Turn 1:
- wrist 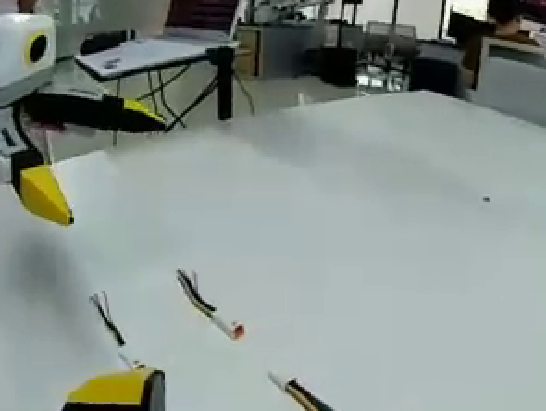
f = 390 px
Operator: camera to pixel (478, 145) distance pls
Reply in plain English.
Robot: I'd say 67.1 centimeters.
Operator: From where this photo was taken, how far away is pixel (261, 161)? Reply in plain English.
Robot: 57.0 centimeters from the camera.
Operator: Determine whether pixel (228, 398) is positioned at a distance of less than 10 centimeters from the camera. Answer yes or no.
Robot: no
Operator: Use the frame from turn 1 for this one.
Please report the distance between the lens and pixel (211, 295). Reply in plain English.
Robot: Somewhere near 31.8 centimeters.
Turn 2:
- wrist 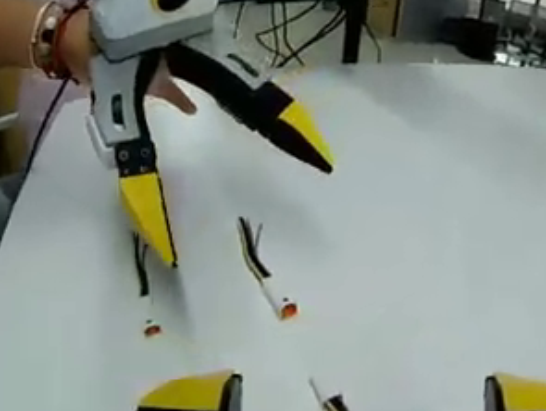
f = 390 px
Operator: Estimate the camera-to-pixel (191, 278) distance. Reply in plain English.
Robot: Looks like 24.2 centimeters.
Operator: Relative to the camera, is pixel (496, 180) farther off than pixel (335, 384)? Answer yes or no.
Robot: yes
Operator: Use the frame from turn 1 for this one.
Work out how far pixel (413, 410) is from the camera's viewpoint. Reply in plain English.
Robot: The camera is 21.2 centimeters from pixel (413, 410).
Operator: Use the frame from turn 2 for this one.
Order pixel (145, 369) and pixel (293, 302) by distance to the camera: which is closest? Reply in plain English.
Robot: Should be pixel (145, 369).
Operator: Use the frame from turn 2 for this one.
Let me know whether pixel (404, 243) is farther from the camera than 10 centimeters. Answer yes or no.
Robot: yes
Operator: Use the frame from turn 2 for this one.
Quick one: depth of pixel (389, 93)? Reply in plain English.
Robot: About 53.2 centimeters from the camera.
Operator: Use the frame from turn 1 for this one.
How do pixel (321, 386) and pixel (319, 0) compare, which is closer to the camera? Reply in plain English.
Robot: That would be pixel (321, 386).
